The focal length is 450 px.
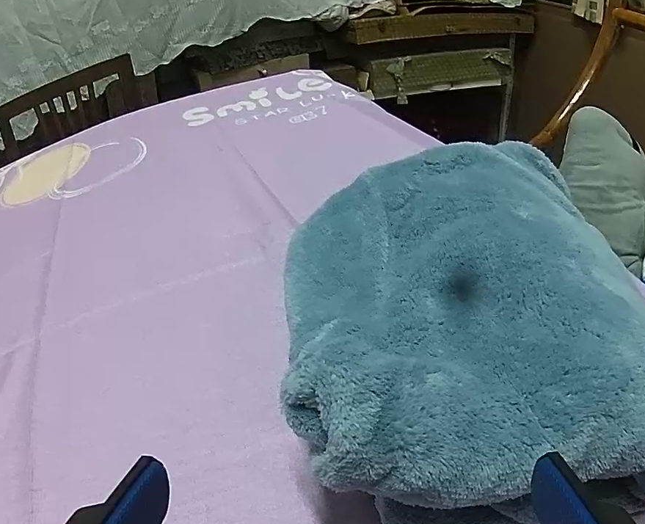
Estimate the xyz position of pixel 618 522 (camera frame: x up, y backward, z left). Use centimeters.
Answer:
(-5.1, -6.5, -6.0)

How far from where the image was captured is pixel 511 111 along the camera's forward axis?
1.651m

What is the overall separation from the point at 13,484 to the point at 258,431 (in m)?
0.166

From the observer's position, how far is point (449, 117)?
1.636m

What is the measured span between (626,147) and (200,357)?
0.602 meters

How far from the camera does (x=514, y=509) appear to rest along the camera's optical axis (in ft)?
0.508

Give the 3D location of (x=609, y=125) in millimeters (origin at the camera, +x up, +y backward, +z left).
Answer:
(210, -526, -398)

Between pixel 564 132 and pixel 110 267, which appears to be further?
pixel 564 132

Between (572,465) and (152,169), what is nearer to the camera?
(572,465)

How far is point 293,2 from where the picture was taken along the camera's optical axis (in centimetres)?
117.2

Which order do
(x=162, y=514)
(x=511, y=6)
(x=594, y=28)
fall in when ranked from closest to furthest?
(x=162, y=514)
(x=594, y=28)
(x=511, y=6)

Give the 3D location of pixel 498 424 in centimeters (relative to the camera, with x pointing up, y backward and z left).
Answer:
(-5.3, -13.6, -5.9)

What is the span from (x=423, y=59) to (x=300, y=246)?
1363mm

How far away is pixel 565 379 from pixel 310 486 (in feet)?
0.430

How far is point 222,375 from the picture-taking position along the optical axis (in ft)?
0.870

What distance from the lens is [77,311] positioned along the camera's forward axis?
330 mm

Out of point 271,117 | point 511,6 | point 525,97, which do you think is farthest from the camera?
point 525,97

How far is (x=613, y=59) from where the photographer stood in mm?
1122

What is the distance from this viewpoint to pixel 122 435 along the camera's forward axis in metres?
0.233

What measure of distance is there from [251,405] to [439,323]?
12.4cm

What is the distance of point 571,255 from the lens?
7.64 inches

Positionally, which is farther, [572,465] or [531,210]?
[531,210]

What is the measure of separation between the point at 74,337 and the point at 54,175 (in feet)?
1.282
